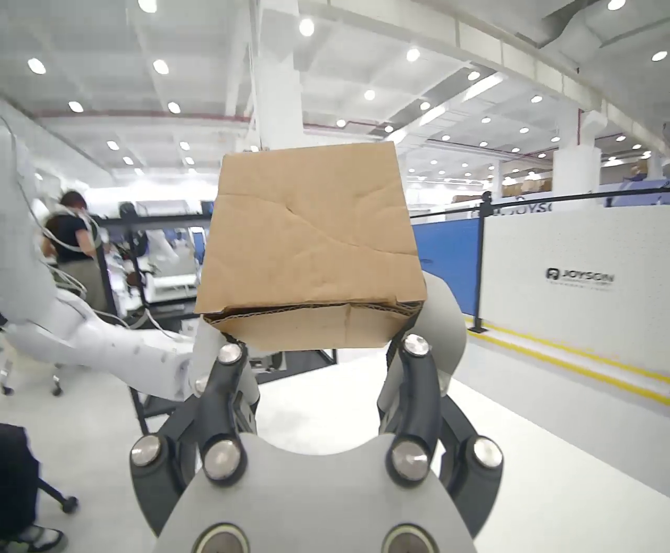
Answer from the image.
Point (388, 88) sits 415.6 cm from the camera.
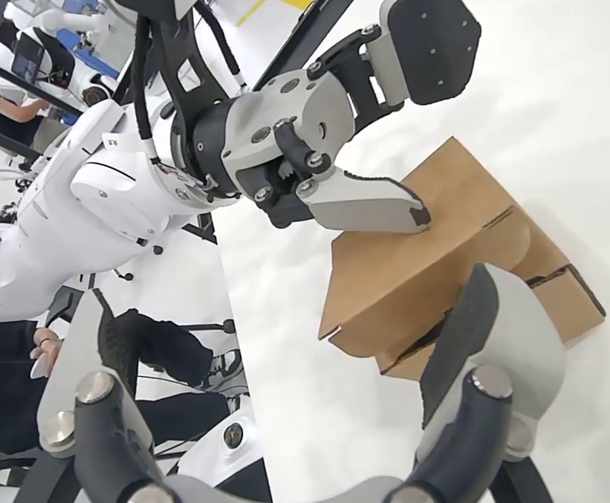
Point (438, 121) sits 30.1 cm from the camera.
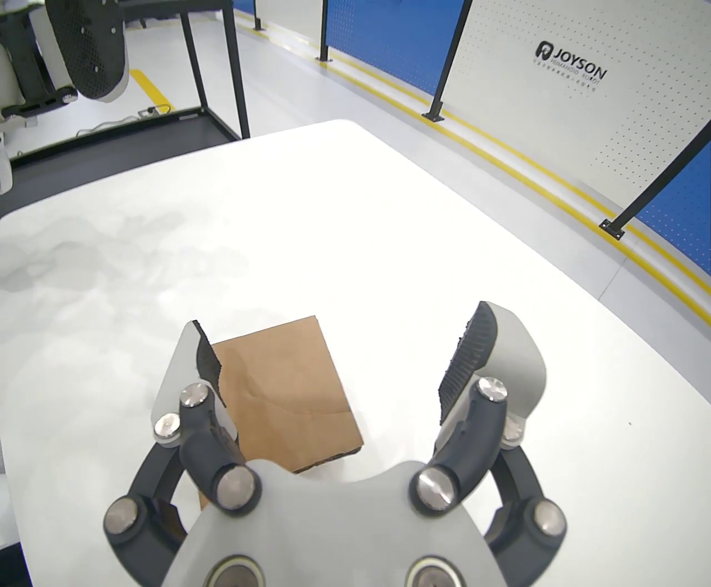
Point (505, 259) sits 36.7 cm from the camera.
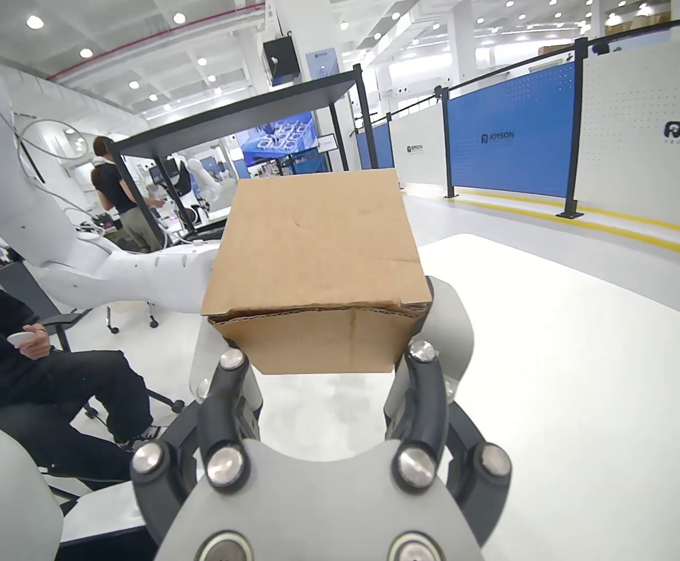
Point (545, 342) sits 32.4 cm from the camera.
